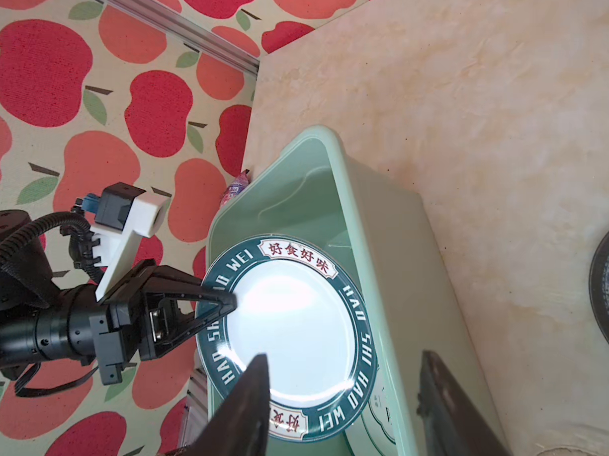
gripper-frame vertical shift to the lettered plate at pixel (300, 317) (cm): down by 15.0
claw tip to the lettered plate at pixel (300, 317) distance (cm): 22.2
